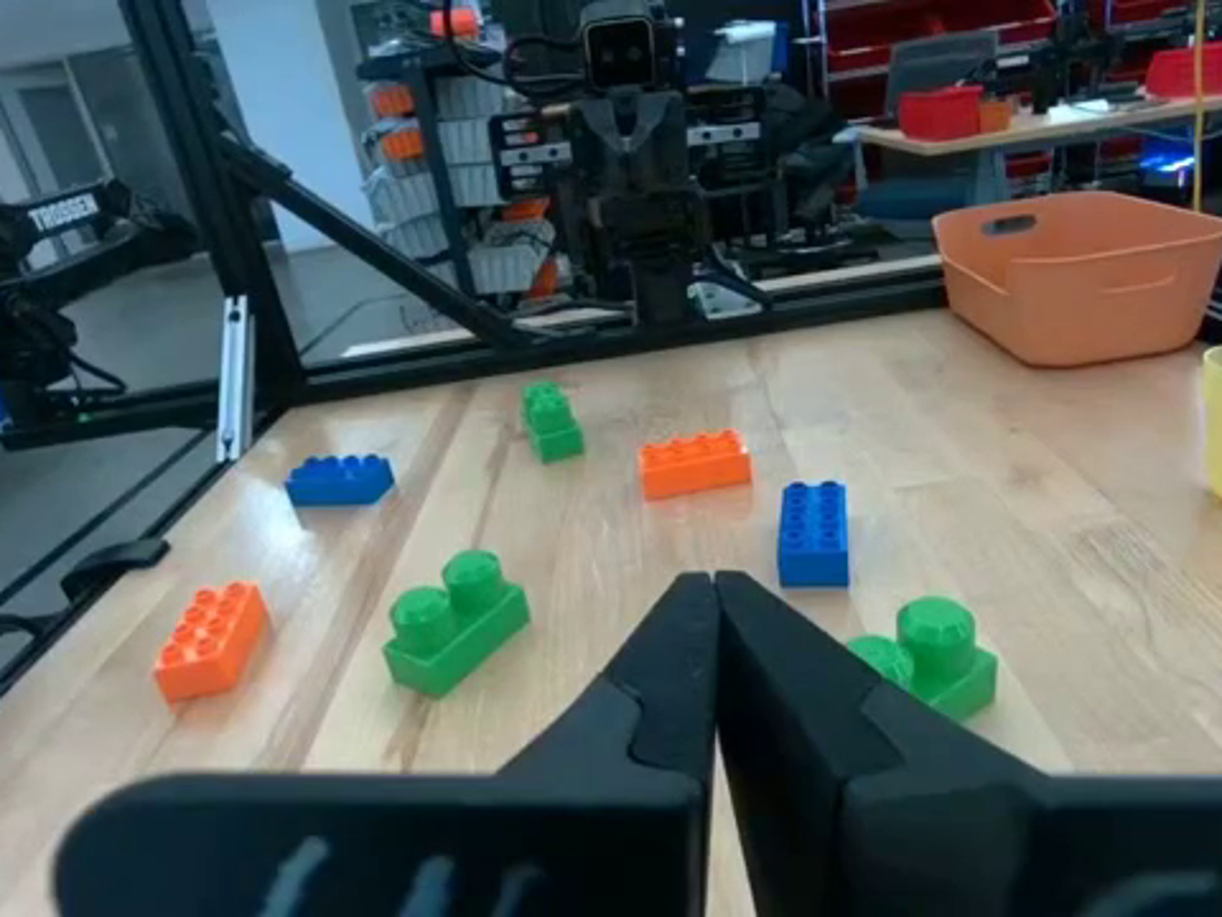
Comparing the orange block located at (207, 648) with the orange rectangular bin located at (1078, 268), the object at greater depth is the orange rectangular bin.
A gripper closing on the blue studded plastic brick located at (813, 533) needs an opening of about 3.0 cm.
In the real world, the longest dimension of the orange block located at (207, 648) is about 6.2 cm.
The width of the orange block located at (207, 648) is 3.6 cm.
